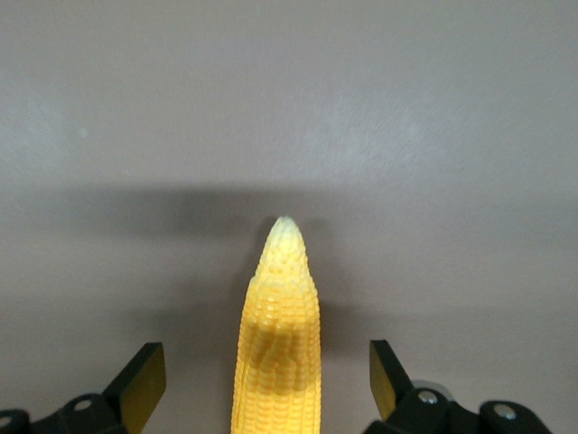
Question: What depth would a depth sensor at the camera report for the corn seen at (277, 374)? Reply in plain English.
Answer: 169 millimeters from the camera.

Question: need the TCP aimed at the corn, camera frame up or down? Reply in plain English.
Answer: Go down to aim at the corn.

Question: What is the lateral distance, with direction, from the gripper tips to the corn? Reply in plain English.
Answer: 4 millimeters to the right, more or less.

